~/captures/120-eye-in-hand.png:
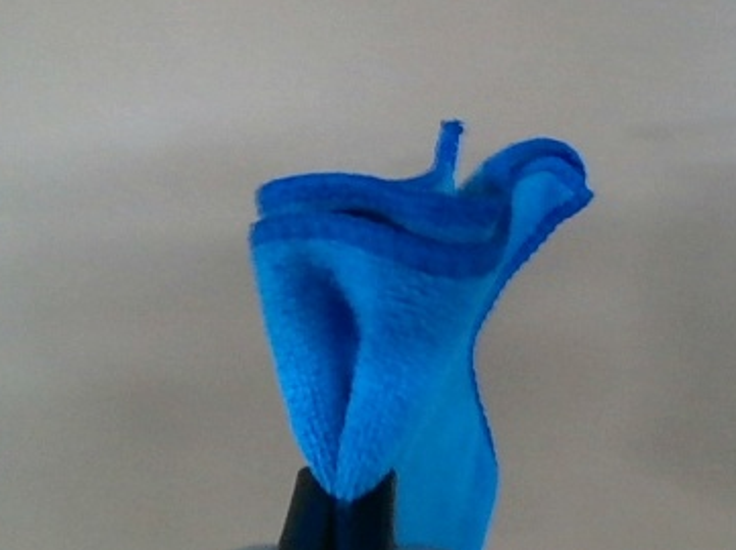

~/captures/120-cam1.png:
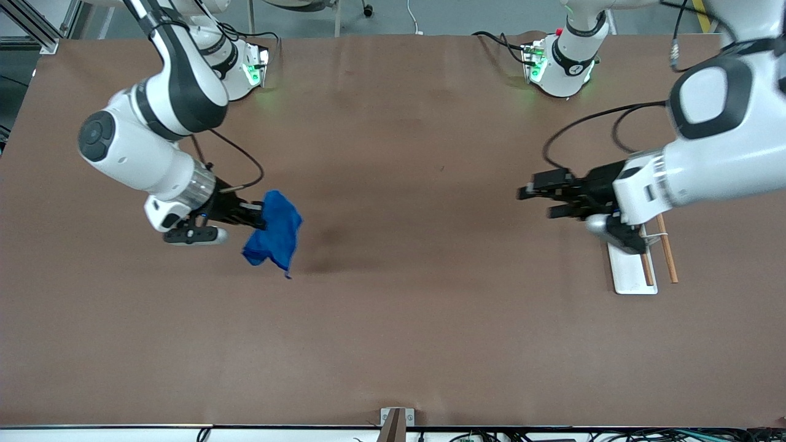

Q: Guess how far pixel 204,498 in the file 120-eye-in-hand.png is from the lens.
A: 49 centimeters
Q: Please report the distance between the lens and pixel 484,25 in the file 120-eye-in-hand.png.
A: 37 centimeters
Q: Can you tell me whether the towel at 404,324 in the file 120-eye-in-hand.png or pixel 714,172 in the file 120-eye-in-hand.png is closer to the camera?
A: The towel at 404,324 in the file 120-eye-in-hand.png
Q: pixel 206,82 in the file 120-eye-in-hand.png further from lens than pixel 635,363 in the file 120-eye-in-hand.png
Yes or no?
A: Yes
